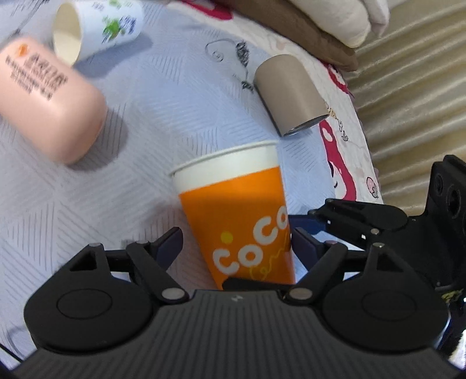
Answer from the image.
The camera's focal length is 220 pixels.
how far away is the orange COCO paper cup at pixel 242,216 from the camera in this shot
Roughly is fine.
13 cm
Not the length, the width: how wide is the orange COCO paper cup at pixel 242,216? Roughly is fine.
7 cm
